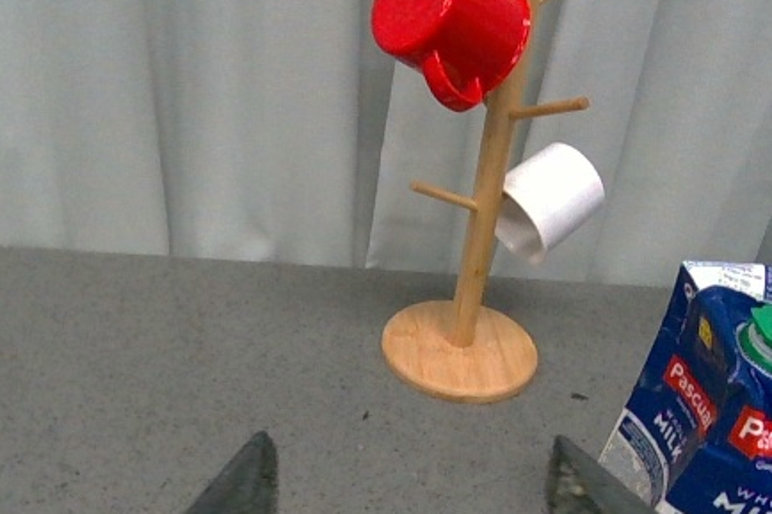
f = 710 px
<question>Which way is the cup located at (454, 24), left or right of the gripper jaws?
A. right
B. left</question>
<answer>A</answer>
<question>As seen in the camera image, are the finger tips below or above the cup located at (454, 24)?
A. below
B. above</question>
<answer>A</answer>
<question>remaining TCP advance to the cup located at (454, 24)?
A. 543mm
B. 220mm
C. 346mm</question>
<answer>C</answer>
